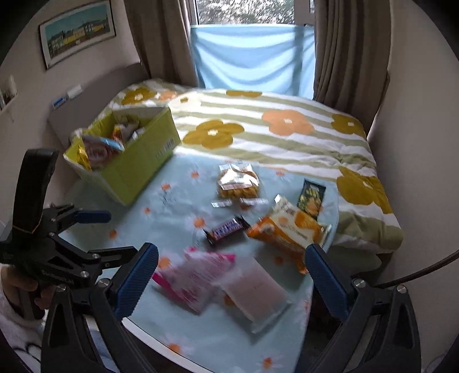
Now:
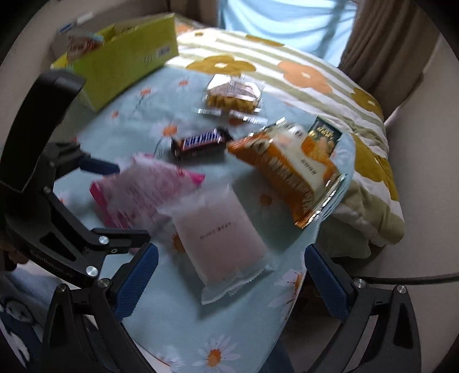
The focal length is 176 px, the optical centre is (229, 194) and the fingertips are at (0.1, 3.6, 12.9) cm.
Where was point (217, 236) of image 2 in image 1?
[254, 292]
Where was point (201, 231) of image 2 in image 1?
[244, 291]
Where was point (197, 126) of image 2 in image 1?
[219, 216]
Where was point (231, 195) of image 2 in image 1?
[256, 265]
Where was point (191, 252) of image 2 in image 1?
[239, 305]
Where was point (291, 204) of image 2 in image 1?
[295, 259]
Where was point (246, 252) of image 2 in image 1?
[273, 297]
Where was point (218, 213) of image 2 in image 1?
[252, 279]
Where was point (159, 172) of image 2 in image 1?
[207, 260]
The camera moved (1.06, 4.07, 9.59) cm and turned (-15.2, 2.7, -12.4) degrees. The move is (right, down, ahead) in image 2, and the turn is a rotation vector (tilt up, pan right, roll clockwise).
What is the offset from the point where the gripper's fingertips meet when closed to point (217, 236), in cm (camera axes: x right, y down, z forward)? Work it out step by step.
Same point in image 1: (254, 292)
Lens distortion: too large to triangulate
Depth by eye: about 14.0 cm
Right of the camera = (x - centre x) * depth / focal length = (217 - 229) * 14.0 / 176 = -1.0 cm
Down from the camera = (y - centre y) * depth / focal length = (236 - 194) * 14.0 / 176 = 3.3 cm
From the fingertips = (right, down, depth) - fingertips = (-1.0, 3.3, 14.0) - (0.1, 3.6, 12.9) = (-1.1, -0.3, 1.1) cm
Is that point where the fingertips would close? maybe
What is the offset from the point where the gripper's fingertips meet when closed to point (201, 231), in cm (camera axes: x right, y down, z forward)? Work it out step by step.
Same point in image 1: (244, 291)
Lens distortion: large, but it has little effect on this depth
Corrected for the turn = (244, 291) rotated by (15.2, -2.7, 12.4) degrees = (220, 237)
Parallax in x = 220 - 201 = 19 px
Pixels from centre = 220 - 229 = -9 px
Depth = (focal length * move right - pixels from centre * move ahead) / parallax = (176 * 1.06 - (-9) * 9.59) / 19 = (186.56 - (-86.31)) / 19 = 272.87 / 19 = 14.4 cm
Right of the camera = (x - centre x) * depth / focal length = (201 - 229) * 14.4 / 176 = -2.3 cm
Down from the camera = (y - centre y) * depth / focal length = (231 - 194) * 14.4 / 176 = 3.0 cm
From the fingertips = (right, down, depth) - fingertips = (-2.3, 3.0, 14.4) - (0.1, 3.6, 12.9) = (-2.4, -0.6, 1.5) cm
Is that point where the fingertips would close? no
